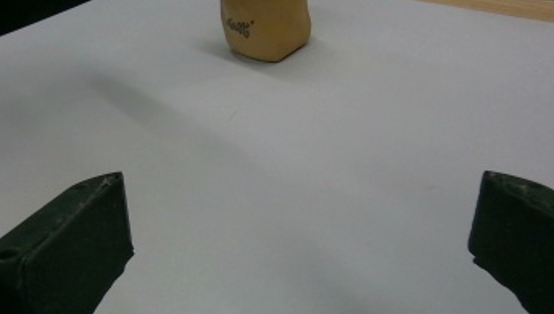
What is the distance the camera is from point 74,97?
1.075 feet

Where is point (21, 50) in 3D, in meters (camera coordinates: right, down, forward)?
(-0.329, -0.137, 0.439)

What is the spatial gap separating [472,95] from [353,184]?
116 mm

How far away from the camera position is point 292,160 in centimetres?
22.4

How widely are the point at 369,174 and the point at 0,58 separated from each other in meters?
0.48

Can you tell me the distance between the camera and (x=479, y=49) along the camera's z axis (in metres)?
0.29

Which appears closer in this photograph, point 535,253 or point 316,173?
point 535,253

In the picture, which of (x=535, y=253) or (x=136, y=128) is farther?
(x=136, y=128)

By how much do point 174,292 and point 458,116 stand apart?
20.2 cm

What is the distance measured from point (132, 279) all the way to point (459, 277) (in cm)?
15.6

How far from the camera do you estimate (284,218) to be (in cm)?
19.2

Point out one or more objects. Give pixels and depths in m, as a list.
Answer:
- pouch (263, 12): 0.285 m

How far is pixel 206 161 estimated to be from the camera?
0.771ft

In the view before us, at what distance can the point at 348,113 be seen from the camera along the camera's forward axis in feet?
0.82

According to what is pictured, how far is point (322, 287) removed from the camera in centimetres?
16.1

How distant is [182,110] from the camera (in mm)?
285

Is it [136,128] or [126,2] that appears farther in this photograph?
[126,2]

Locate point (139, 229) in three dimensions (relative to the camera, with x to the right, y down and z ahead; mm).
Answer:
(-80, 42, 200)
